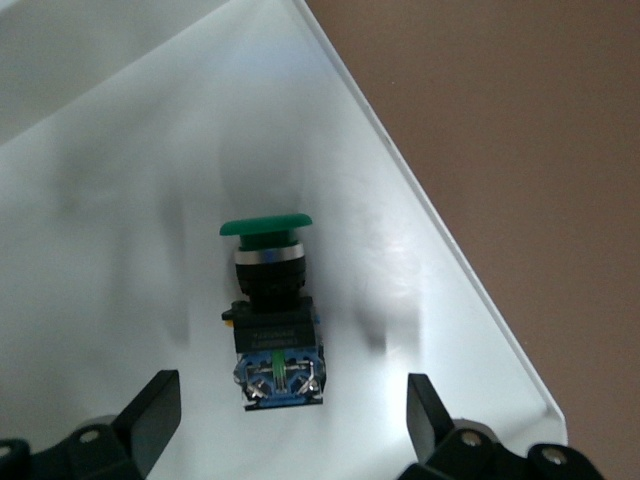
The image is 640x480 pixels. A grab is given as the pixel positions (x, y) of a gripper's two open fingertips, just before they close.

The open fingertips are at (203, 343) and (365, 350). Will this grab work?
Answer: Yes

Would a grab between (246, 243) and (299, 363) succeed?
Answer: No

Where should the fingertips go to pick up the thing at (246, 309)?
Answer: [[210, 307], [336, 295]]

